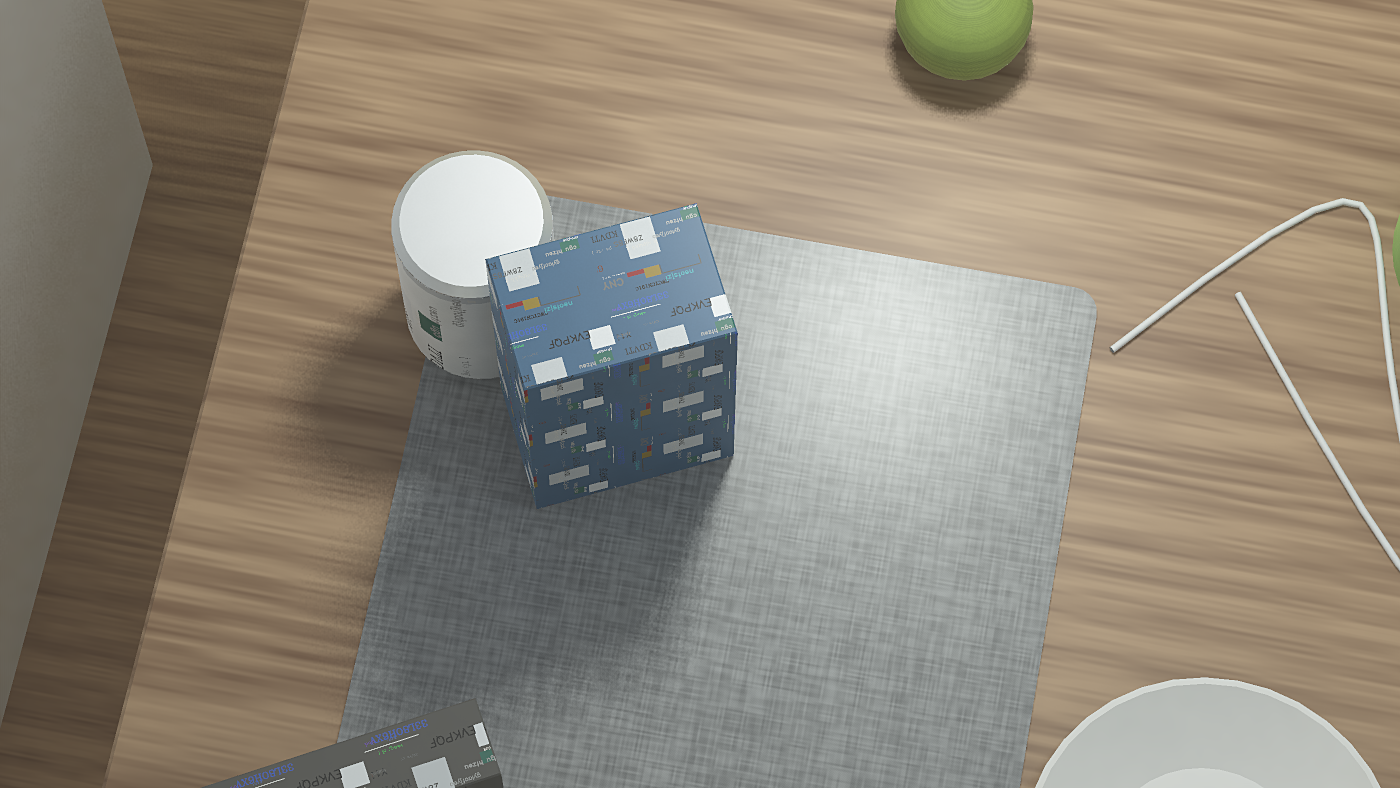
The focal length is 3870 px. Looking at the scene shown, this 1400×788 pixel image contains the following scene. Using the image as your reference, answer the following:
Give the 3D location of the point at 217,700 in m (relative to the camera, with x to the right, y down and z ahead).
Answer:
(-0.225, 0.143, 1.807)

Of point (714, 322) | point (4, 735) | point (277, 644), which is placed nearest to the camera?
point (714, 322)

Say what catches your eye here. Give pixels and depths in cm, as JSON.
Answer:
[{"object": "can", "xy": [454, 249], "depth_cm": 176.8}]

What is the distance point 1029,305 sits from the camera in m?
1.878

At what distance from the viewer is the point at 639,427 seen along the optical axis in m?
1.776

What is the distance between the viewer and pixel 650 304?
1706mm

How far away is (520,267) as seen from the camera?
1.713m

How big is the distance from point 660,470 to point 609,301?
154 millimetres

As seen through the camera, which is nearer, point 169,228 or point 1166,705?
point 1166,705

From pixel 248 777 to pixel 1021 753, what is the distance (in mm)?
357

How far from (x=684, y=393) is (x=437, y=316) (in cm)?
12.7

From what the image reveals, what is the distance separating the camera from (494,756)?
1.746m

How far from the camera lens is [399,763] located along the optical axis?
1.744 metres

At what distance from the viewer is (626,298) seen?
1.707 meters

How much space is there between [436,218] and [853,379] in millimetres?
227

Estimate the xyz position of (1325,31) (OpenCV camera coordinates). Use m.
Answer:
(0.312, -0.181, 1.934)

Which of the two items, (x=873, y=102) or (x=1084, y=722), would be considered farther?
(x=873, y=102)

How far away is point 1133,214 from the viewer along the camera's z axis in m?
1.898
